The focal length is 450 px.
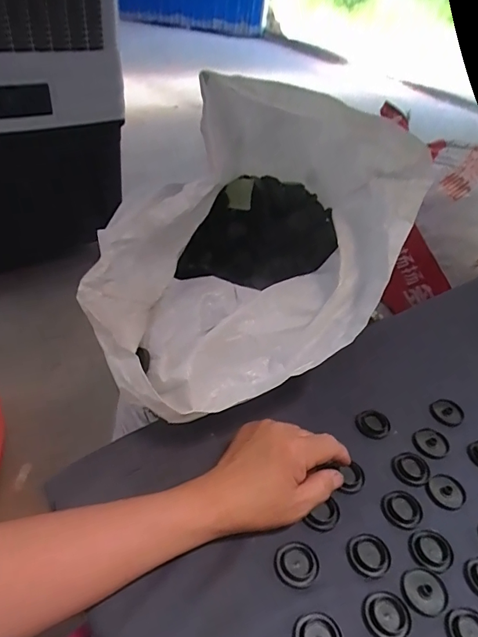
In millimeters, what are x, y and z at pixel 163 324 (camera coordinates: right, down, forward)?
(-78, 6, 469)

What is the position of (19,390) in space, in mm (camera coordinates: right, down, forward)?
(-566, 185, 1168)

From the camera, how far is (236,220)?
0.667 m

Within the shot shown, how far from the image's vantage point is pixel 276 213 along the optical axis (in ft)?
2.294

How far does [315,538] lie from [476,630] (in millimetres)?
127

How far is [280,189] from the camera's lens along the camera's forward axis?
0.730 meters

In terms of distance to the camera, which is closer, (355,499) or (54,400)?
(355,499)

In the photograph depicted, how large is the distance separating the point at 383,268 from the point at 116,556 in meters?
0.329

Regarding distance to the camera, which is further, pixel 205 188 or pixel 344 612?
pixel 205 188

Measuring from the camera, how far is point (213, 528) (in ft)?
1.103

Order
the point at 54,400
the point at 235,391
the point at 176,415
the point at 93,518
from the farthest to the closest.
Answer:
the point at 54,400 → the point at 235,391 → the point at 176,415 → the point at 93,518

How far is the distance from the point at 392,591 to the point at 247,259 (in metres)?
0.449

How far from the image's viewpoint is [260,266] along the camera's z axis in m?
0.677

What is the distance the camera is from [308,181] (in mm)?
713

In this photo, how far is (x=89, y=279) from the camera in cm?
43.6

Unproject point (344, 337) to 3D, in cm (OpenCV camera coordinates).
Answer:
(10.1, 1.8, 43.0)

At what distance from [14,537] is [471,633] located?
326 millimetres

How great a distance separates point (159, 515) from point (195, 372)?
13.4cm

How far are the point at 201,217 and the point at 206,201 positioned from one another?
0.023 metres

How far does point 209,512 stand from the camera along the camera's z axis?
33.9cm

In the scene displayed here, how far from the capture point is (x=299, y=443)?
0.365 metres

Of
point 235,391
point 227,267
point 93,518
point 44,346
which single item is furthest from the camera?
point 44,346
